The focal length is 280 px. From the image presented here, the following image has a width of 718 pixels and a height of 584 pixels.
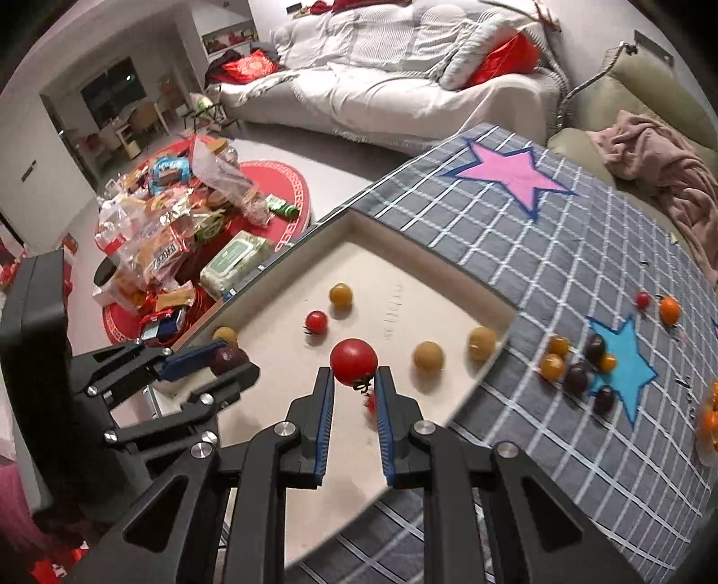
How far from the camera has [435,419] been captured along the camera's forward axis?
0.195 metres

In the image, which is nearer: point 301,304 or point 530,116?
point 301,304

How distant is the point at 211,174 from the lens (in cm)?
48.2

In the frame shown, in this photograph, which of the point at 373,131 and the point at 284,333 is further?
the point at 373,131

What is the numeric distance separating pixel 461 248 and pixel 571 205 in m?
0.231

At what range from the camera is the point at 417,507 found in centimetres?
16.2

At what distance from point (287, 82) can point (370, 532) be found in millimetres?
1949

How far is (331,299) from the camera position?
248 millimetres

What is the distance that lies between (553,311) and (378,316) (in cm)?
18.0

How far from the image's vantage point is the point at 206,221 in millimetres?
521

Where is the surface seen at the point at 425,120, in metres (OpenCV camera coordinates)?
(0.272, -0.697, 0.835)

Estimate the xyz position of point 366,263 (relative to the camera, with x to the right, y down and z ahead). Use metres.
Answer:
(0.015, -0.045, 0.282)

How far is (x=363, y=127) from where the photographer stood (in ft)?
3.552

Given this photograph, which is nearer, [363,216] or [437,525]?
[437,525]

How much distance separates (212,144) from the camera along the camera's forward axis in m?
0.612

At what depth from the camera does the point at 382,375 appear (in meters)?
0.110

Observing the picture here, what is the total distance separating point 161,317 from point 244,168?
2.123 feet
